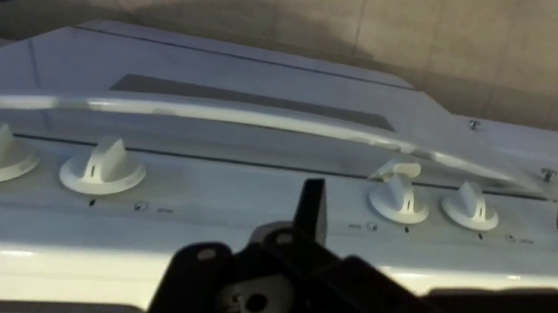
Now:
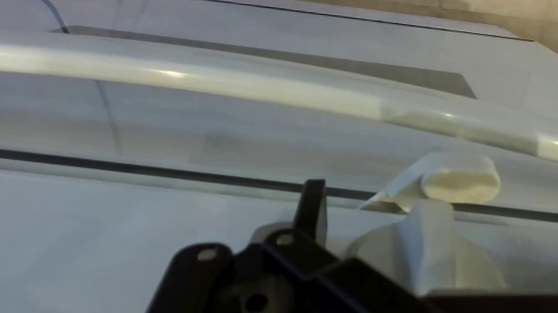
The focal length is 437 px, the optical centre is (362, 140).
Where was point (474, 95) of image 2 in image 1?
[393, 129]
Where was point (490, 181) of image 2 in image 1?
[416, 167]
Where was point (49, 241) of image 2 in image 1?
[261, 187]
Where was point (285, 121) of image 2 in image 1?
[305, 142]
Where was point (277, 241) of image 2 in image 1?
on the gripper
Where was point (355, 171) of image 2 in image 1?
[351, 166]
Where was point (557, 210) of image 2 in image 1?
[438, 183]
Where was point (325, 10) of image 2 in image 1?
[275, 59]
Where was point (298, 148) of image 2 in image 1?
[320, 156]
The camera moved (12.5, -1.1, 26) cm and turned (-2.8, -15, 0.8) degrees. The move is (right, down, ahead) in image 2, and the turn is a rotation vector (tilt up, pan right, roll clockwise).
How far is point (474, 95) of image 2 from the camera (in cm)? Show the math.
Match in image 1: (393, 129)
Lens distortion: small
With the camera's turn undone = (393, 129) rotated by (2.8, 15, -0.8) degrees = (513, 105)
Shift in x = 513 − 474 = 39 px
Pixels from centre = 513 − 362 = 151 px
Depth = (focal length × move right − pixels from centre × move ahead) / shift = (437 × 12.5 − 151 × 26) / 39 = (5462.5 − 3926) / 39 = 1536.5 / 39 = 39.4 cm
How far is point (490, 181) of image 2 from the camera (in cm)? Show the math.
Match in image 1: (416, 167)
Lens distortion: small
With the camera's turn undone = (416, 167) rotated by (2.8, 15, -0.8) degrees = (539, 145)
Shift in x = 539 − 490 = 49 px
Pixels from centre = 539 − 362 = 177 px
Depth = (focal length × move right − pixels from centre × move ahead) / shift = (437 × 12.5 − 177 × 26) / 49 = (5462.5 − 4602) / 49 = 860.5 / 49 = 17.6 cm
